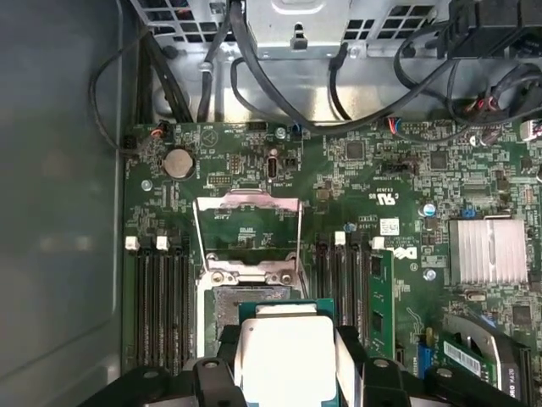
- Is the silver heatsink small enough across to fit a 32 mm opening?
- no
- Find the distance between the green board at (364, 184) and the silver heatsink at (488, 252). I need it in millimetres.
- approx. 90 mm
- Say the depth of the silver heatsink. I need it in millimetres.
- approx. 215 mm
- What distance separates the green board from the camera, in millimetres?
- approx. 233 mm
